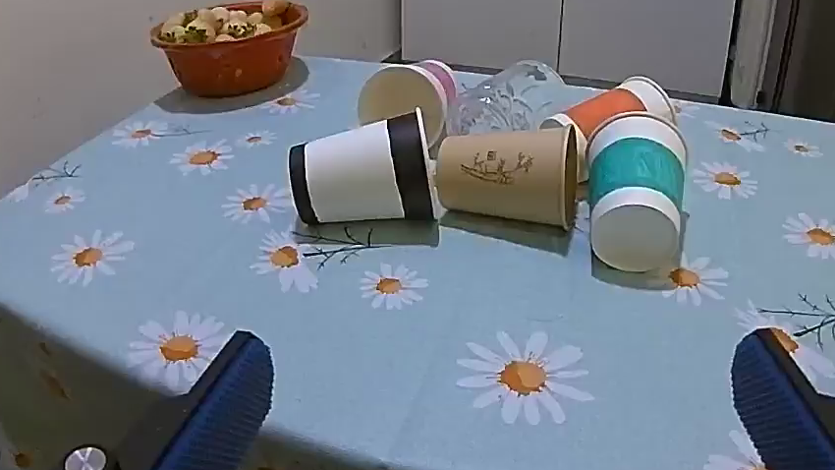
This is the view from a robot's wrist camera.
Assuming grippers parked at each side edge of the image and the closer one picks things up, will the right gripper pick up the teal-banded cup? Yes
Nudging the teal-banded cup so it sits further from the image's vertical centre line means moving it which way, right or left? Right
